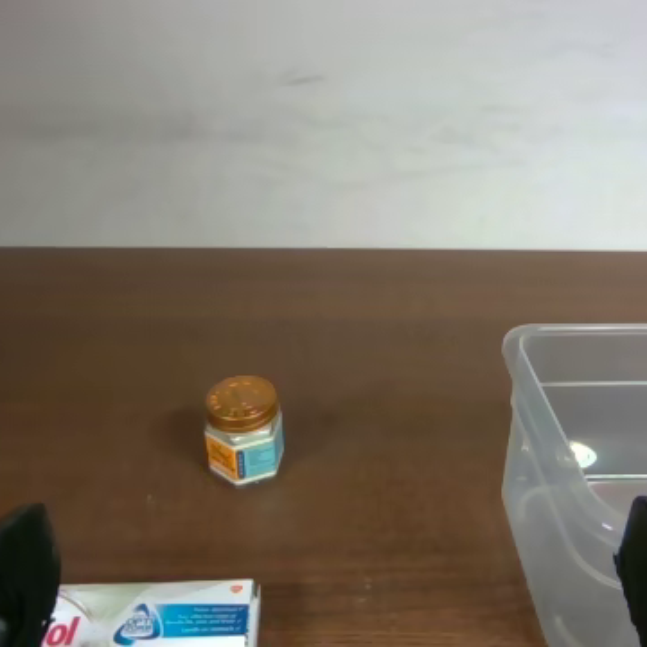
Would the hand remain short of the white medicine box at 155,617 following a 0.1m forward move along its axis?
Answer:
No.
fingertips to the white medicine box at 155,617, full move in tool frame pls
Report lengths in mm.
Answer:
Left: 74mm, then down: 131mm, then forward: 83mm.
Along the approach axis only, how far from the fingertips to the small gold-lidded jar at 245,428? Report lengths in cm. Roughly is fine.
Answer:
Roughly 19cm.
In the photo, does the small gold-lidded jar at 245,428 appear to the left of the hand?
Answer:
Yes.
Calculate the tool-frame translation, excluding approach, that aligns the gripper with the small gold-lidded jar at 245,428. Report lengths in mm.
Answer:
Left: 55mm, then down: 119mm.
